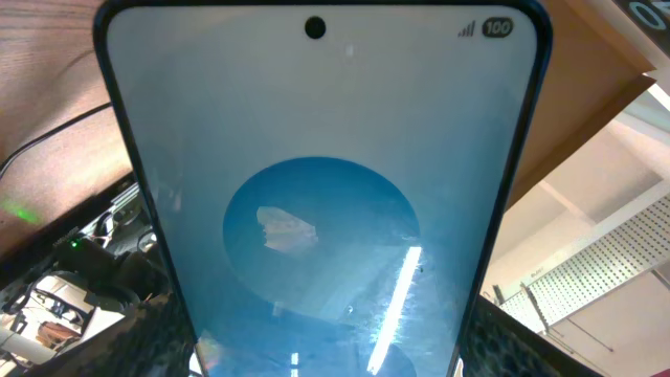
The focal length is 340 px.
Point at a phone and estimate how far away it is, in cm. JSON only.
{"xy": [325, 119], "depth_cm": 6.2}
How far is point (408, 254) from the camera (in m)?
0.077
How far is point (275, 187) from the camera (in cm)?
6.9
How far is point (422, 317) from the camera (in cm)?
8.6
